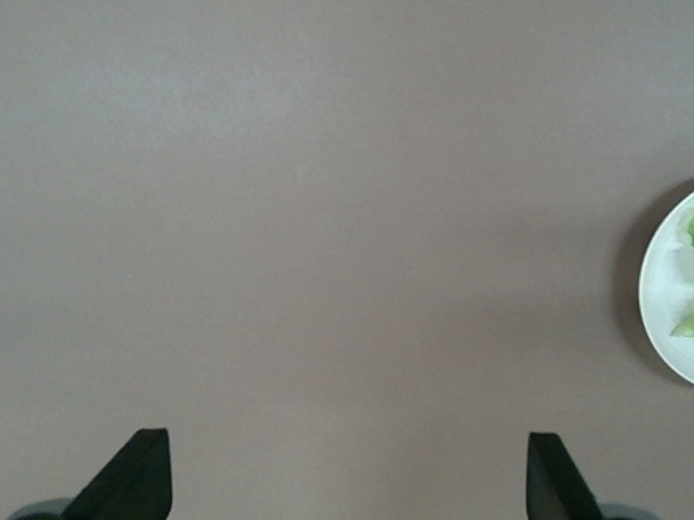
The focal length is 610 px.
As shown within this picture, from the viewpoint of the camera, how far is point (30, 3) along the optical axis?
58.6cm

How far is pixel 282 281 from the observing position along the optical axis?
61.7 cm

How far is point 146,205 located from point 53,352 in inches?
7.29

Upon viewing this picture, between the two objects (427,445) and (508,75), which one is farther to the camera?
(427,445)

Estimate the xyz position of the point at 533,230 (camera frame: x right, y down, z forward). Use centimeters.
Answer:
(18.6, -3.0, 59.1)

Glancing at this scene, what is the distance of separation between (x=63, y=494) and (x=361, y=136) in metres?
0.497

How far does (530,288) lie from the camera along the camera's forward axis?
60.1cm

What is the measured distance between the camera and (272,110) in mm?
588

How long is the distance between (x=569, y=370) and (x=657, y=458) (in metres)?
0.137

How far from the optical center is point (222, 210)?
609 millimetres

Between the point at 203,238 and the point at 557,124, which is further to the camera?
the point at 203,238

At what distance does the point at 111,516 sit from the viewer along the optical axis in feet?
0.409

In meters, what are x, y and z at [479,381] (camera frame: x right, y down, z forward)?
(0.136, 0.125, 0.622)

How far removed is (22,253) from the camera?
63.1 centimetres

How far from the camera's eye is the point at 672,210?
0.577m

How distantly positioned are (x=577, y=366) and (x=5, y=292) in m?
0.590

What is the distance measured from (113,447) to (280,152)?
1.183 feet

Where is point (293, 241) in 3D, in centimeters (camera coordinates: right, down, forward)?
(-5.3, -1.9, 60.9)

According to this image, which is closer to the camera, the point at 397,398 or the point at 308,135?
the point at 308,135

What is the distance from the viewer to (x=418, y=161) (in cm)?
58.7

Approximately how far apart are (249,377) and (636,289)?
0.406m
